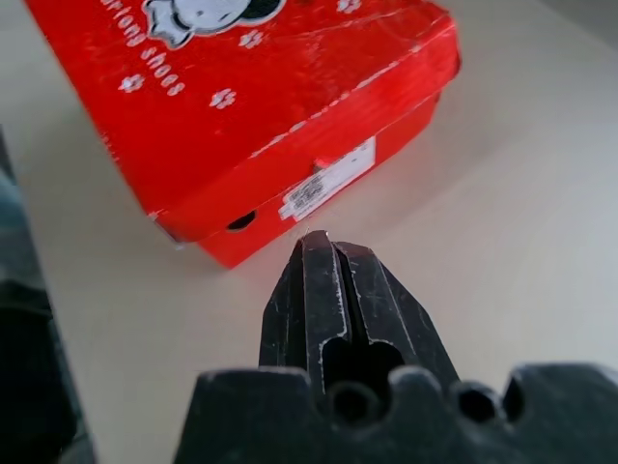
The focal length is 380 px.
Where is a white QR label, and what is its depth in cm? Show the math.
Pixel: (314, 192)
Edge pixels: (281, 216), (375, 146)
Apparent size = √((375 - 281)² + (216 - 146)²) = 117 px
Physical size ≈ 5.8 cm
Distance from the camera = focal length × physical size / apparent size = 380 × 5.8 / 117 = 18.8 cm
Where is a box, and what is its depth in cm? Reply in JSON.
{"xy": [237, 111], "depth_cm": 15.1}
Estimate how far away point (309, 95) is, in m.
0.148
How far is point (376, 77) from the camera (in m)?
0.147
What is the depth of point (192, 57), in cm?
16.5
